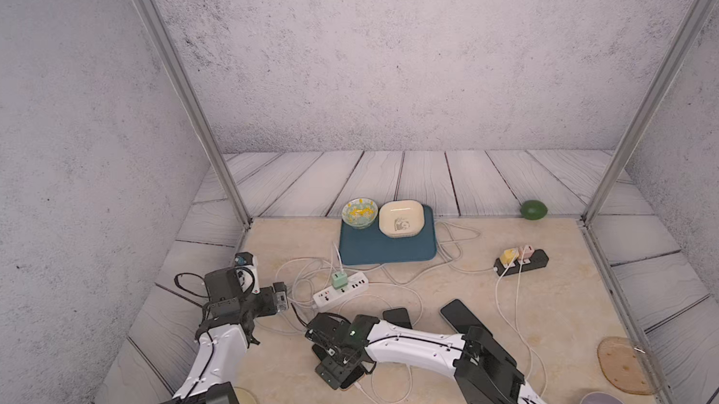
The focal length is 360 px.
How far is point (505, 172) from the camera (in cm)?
114.3
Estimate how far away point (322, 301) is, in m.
0.993
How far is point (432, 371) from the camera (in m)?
0.590
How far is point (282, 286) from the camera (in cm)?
81.9
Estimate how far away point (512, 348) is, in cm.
93.1
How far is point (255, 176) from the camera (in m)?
1.144
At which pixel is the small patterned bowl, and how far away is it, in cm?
(358, 213), 121.2 cm
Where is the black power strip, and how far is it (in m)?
(537, 260), 1.087 m
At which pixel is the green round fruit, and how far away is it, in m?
(532, 209), 1.203 m
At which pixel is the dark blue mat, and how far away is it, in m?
(367, 245), 1.143 m
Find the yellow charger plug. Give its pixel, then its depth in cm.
(508, 256), 103.4 cm
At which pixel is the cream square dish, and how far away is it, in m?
(402, 218), 1.194 m
